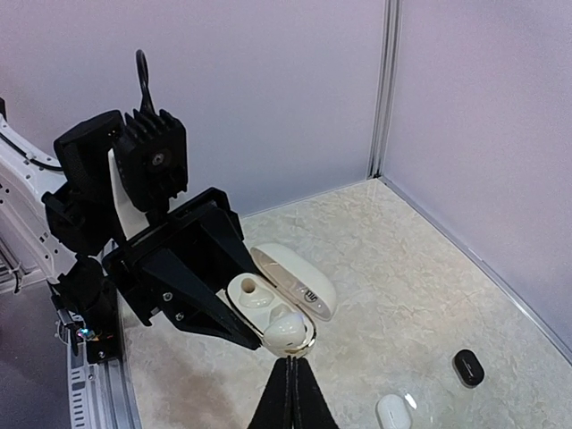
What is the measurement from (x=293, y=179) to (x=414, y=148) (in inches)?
12.61

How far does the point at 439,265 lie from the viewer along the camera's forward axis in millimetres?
580

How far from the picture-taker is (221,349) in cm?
45.6

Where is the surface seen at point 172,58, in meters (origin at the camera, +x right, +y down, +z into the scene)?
(-0.213, -0.286, 0.486)

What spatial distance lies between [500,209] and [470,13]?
39.8cm

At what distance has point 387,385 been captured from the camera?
39.8 centimetres

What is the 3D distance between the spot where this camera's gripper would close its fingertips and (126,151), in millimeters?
115

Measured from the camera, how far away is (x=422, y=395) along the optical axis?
0.377 meters

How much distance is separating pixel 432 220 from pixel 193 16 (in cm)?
69.1

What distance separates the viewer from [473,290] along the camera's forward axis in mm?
521

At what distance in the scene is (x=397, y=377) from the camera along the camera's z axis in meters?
0.407

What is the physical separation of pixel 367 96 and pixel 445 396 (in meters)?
0.689

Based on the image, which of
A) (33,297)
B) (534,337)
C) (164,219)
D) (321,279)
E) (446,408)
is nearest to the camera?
(321,279)

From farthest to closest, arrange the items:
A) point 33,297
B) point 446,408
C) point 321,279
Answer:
point 33,297, point 446,408, point 321,279

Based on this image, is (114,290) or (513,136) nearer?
(513,136)

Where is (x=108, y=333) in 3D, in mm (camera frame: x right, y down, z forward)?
(-316, 213, 447)

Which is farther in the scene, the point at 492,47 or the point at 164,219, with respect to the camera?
the point at 492,47

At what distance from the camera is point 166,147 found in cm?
14.1

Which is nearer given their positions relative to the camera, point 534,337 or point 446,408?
point 446,408

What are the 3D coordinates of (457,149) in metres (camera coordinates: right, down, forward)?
(0.372, -0.139, 0.588)

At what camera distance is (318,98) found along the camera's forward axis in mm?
676

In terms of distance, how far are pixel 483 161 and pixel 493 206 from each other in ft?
0.313

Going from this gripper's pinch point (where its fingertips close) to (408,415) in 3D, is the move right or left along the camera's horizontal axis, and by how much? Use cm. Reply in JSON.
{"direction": "right", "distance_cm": 17.7}

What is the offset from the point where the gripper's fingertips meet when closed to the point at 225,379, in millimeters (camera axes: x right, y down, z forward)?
(-96, 202, 322)

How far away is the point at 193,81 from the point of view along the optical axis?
1.744 ft

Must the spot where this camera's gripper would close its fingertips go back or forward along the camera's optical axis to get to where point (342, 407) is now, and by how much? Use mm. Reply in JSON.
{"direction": "back", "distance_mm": 31}

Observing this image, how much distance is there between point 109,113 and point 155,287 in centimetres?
15.6
